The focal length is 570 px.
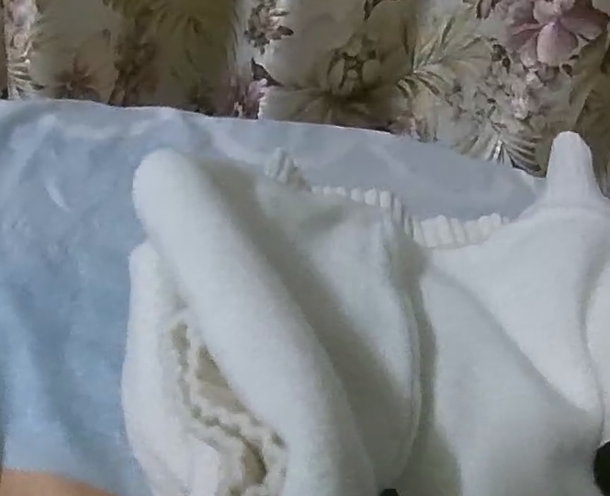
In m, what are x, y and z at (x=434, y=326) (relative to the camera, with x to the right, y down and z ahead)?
(0.039, 0.023, 0.165)

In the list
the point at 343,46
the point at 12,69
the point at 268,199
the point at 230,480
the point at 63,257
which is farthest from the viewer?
the point at 343,46

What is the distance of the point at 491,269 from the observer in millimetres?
192

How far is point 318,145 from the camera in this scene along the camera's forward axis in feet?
1.032

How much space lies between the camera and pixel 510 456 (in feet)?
0.433

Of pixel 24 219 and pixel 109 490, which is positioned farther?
pixel 24 219

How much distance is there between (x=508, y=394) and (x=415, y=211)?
139 mm

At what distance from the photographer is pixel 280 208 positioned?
0.158 meters

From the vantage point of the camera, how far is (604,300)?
170 millimetres

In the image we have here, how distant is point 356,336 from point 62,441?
89mm

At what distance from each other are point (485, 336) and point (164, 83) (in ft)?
1.629

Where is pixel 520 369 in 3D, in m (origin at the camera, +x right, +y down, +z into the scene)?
(0.064, 0.034, 0.156)

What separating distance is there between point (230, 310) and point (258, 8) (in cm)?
43.5

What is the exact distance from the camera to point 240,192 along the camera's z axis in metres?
0.149

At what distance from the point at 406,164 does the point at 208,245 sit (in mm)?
214

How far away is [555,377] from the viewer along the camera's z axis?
6.18 inches

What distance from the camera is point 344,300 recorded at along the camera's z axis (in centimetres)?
14.6

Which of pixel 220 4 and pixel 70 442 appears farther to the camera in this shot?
pixel 220 4

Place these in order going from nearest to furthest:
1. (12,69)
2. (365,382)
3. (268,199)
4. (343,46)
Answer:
(365,382)
(268,199)
(12,69)
(343,46)

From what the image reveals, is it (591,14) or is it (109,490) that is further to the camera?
(591,14)

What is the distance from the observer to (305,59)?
49.8 centimetres

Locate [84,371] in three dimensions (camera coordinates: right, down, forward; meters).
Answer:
(-0.070, 0.037, 0.167)

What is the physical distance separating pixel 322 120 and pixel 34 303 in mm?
411
